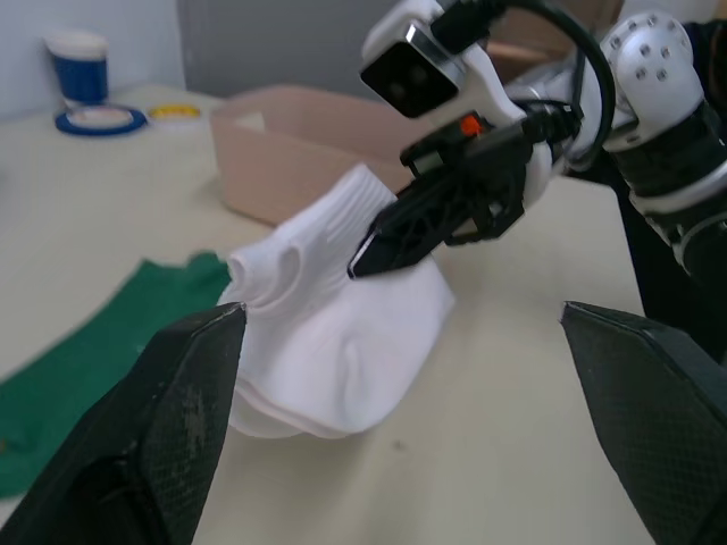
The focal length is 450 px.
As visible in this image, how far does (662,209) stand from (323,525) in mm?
274

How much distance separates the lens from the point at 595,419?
88 mm

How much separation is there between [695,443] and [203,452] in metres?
0.072

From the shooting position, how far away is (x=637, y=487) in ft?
0.240

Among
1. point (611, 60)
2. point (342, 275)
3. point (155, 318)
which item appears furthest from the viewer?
point (155, 318)

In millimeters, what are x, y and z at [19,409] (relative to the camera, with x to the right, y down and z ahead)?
(-188, 76, 249)

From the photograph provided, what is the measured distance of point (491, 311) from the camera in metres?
0.368

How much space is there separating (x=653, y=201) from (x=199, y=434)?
31.2 centimetres

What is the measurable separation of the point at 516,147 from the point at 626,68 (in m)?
0.109

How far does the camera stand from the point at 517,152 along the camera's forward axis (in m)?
0.198

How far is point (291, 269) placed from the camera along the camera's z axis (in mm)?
163

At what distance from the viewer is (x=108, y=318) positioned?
31.4 centimetres

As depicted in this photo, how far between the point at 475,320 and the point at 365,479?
0.534 ft

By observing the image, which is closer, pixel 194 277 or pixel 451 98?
pixel 451 98

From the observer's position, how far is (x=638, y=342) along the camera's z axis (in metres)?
0.073

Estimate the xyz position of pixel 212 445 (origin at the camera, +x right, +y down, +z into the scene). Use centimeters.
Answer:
(-2.5, 3.0, 7.7)

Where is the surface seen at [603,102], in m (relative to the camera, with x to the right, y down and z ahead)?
(0.115, -0.080, 0.211)

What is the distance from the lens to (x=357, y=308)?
0.614ft

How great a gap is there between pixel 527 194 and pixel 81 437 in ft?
0.685

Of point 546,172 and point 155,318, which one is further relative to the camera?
point 155,318

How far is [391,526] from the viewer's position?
21.9 centimetres

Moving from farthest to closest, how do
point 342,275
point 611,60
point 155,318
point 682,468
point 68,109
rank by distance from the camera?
point 68,109 → point 155,318 → point 611,60 → point 342,275 → point 682,468

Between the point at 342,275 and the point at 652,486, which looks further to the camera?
the point at 342,275
